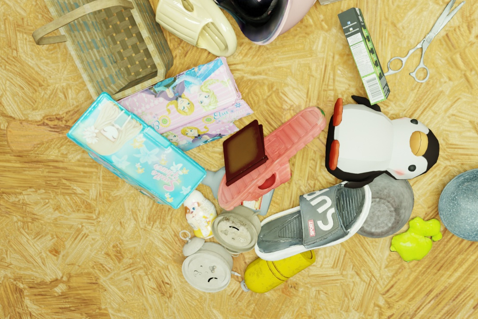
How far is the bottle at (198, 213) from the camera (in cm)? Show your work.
Edges: (189, 195), (212, 236)
Physical span ≈ 9.6 cm
Span in pixels = √((212 − 189)² + (236 − 195)²) = 47 px
Focal length ≈ 410 px
Distance = focal length × physical span / span in pixels = 410 × 9.6 / 47 = 83.7 cm
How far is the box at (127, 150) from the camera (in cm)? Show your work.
Edges: (84, 112), (190, 194)
Physical span ≈ 24.0 cm
Span in pixels = √((190 − 84)² + (194 − 112)²) = 134 px
Distance = focal length × physical span / span in pixels = 410 × 24.0 / 134 = 73.4 cm
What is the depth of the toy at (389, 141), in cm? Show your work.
Edges: (326, 143), (439, 143)
Physical span ≈ 19.5 cm
Span in pixels = 439 − 326 = 113 px
Distance = focal length × physical span / span in pixels = 410 × 19.5 / 113 = 70.8 cm
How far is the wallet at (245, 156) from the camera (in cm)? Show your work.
Edges: (255, 119), (226, 185)
Physical span ≈ 13.1 cm
Span in pixels = √((255 − 226)² + (185 − 119)²) = 72 px
Distance = focal length × physical span / span in pixels = 410 × 13.1 / 72 = 74.6 cm
